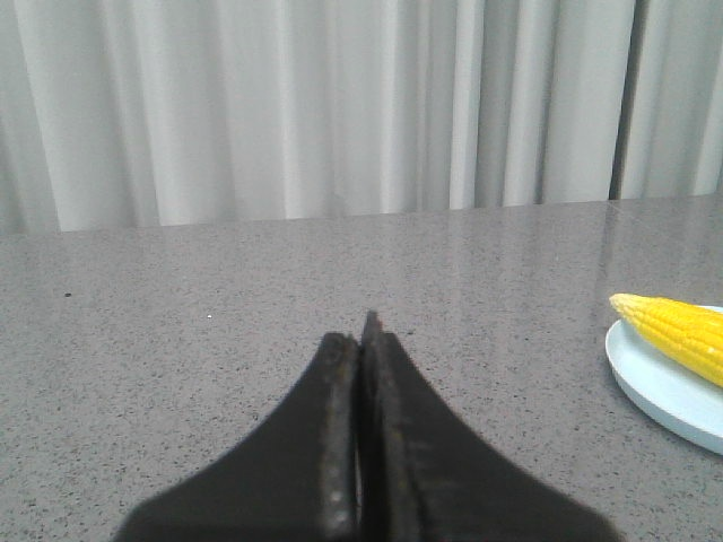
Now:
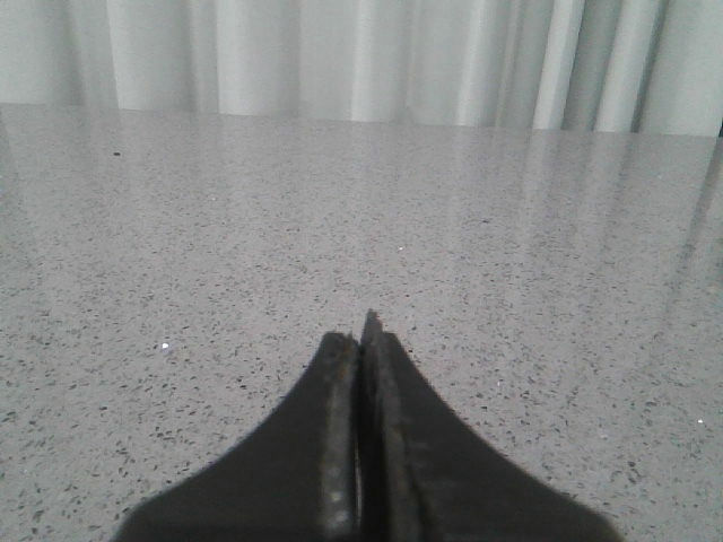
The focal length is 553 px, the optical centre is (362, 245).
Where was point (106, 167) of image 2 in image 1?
[59, 312]
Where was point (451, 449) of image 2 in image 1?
on the gripper
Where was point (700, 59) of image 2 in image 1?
[584, 138]
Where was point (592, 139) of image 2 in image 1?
[502, 214]
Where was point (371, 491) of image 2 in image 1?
on the gripper
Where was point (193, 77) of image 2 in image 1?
[132, 192]
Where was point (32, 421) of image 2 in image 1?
out of view
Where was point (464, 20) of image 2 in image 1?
[378, 125]
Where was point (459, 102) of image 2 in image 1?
[381, 193]
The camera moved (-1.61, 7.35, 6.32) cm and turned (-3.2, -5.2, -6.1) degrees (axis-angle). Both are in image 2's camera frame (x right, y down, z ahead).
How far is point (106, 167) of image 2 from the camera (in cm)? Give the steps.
Same point in image 1: (59, 312)
Lens distortion: small
With the camera's turn undone = (59, 312) rotated by (3.2, 5.2, 6.1) degrees = (119, 250)
Shift in y = 250 - 167 = 83 px
Pixels from centre = 250 - 245 = 5 px
Depth = (focal length * move down - pixels from centre * move ahead) / shift = (553 * 7.35 - 5 * 6.32) / 83 = (4064.55 - 31.6) / 83 = 4032.95 / 83 = 48.6 cm
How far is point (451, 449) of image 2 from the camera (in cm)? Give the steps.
Same point in image 1: it moves with the camera, so can't triangulate
Depth ≈ 7.4 cm
